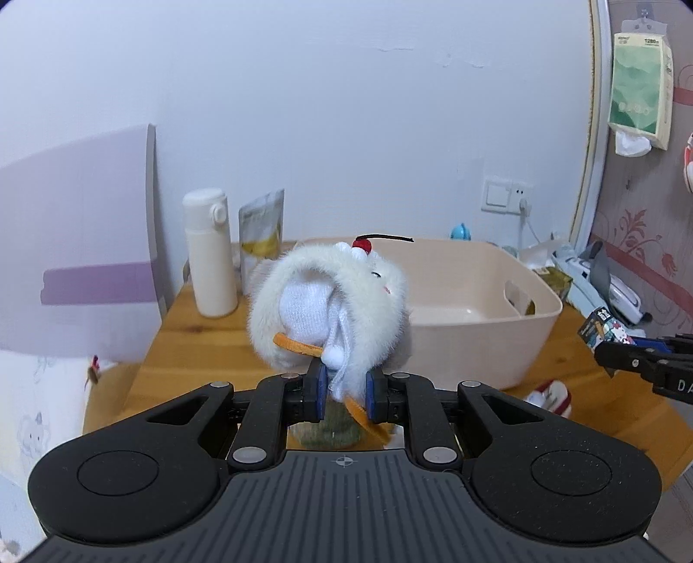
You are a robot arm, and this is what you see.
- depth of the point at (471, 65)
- 61 centimetres.
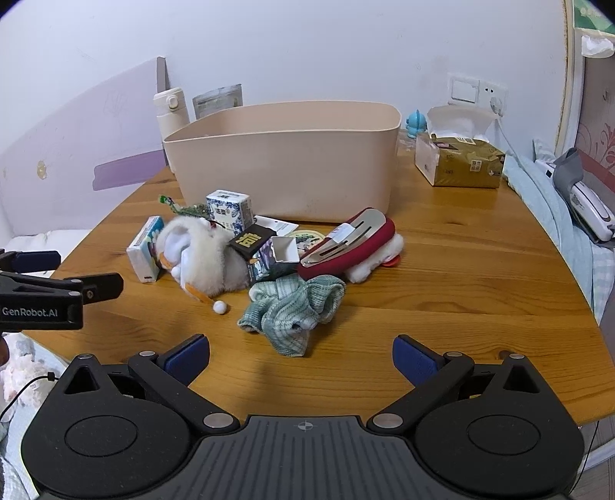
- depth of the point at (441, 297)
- 24 centimetres.
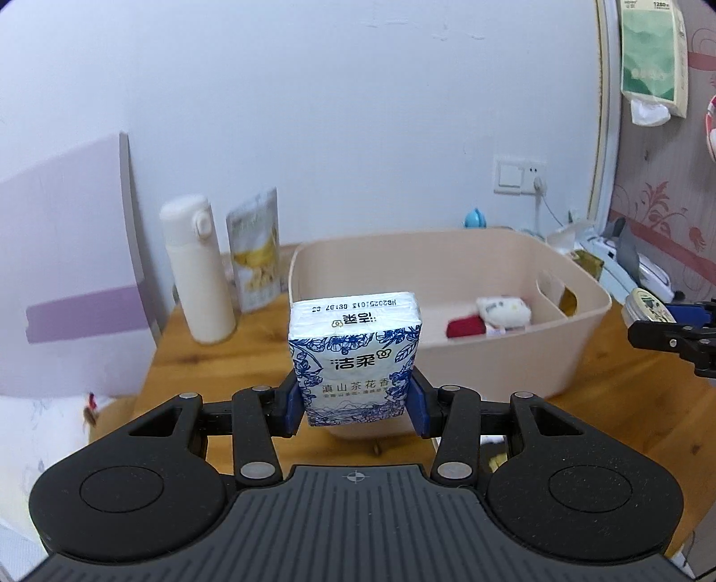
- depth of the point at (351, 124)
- 60 centimetres.
